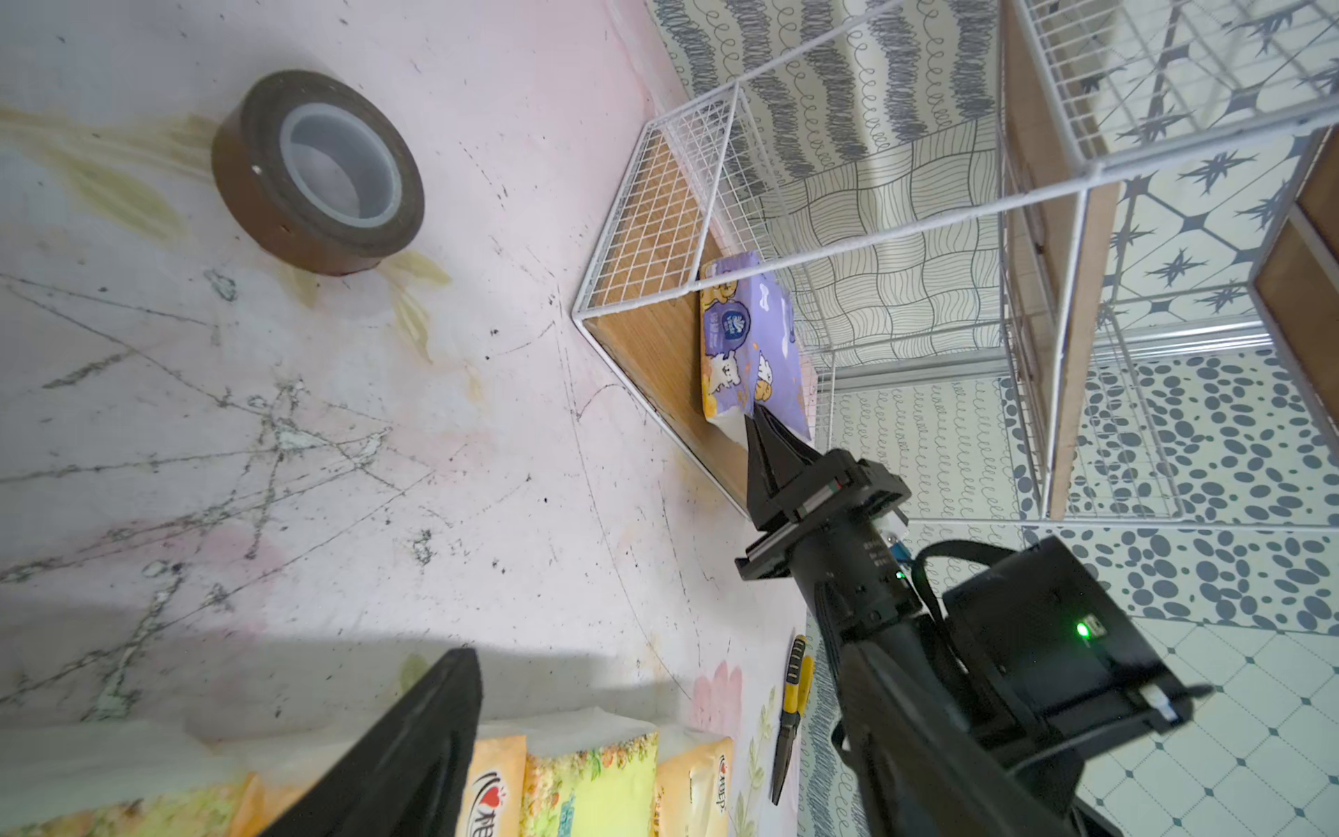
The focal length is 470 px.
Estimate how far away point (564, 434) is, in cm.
27.5
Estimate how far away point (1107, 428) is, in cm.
63.3
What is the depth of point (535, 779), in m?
0.181
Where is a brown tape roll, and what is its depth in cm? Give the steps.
Pixel: (337, 176)
Endpoints: (255, 240), (381, 114)
Apparent span = √((381 - 255)² + (240 - 114)²) = 178 px
Physical span ≈ 6.0 cm
Depth = focal length × physical span / apparent span = 470 × 6.0 / 178 = 15.8 cm
